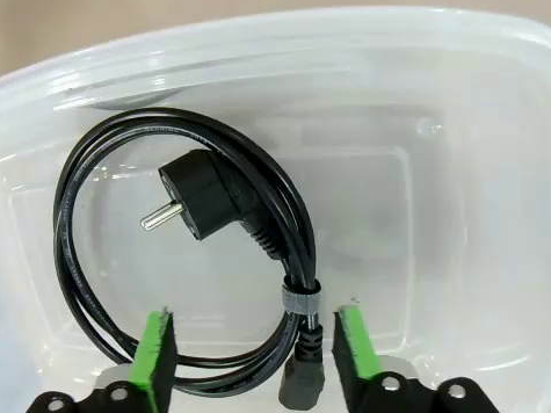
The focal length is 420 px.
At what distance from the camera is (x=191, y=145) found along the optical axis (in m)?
0.21

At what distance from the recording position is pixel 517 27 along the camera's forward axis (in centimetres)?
8.3

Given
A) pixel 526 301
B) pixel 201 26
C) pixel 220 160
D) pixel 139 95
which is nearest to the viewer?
pixel 201 26

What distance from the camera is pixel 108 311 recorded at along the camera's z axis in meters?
0.25

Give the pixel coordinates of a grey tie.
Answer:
(298, 303)

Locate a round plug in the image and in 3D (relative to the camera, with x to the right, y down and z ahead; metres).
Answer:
(197, 194), at (-0.032, -0.005, 0.173)

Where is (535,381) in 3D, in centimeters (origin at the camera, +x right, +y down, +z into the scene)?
(18.4, 11.9, 23.8)

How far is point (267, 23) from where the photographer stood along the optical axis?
0.09 meters

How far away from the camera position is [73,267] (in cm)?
21.6

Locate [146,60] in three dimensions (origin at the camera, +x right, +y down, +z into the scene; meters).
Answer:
(-0.033, -0.038, 0.100)

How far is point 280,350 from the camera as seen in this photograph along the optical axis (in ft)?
0.68

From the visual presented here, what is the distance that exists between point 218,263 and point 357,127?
0.347 feet

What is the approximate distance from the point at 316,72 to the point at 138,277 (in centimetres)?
15.5

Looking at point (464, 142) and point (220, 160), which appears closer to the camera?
point (220, 160)

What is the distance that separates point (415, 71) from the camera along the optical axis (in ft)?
0.64

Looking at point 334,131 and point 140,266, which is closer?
point 334,131

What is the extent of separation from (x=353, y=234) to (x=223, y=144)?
0.09m

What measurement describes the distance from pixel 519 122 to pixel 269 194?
13.9cm

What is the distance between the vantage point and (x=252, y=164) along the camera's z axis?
175mm
